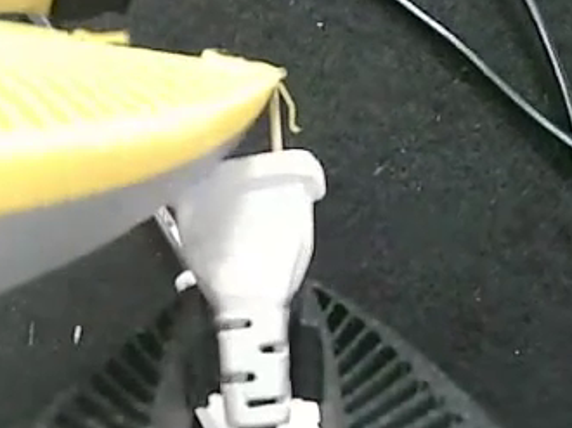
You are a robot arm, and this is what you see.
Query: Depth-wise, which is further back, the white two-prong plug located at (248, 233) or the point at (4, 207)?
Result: the white two-prong plug located at (248, 233)
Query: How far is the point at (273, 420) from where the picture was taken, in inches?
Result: about 4.4 in
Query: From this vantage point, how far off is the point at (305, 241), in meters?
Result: about 0.116 m
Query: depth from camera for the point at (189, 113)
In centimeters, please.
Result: about 9.3 cm
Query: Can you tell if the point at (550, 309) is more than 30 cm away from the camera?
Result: nope
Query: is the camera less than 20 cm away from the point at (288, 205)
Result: yep
